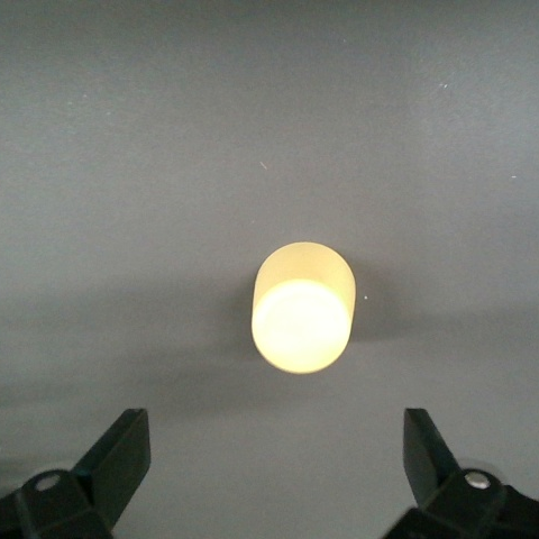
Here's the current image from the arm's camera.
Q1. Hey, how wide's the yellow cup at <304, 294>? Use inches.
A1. My estimate is 2.4 inches.

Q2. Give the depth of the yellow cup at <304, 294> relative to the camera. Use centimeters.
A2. I'd say 24.1 centimeters.

